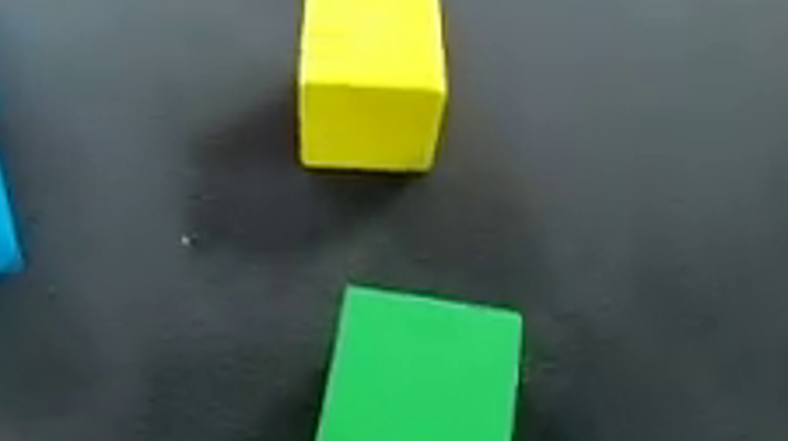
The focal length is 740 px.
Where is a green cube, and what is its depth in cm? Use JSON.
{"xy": [422, 393], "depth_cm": 11.5}
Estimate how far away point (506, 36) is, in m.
0.20
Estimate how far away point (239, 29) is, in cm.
19.6
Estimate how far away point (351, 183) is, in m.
0.17
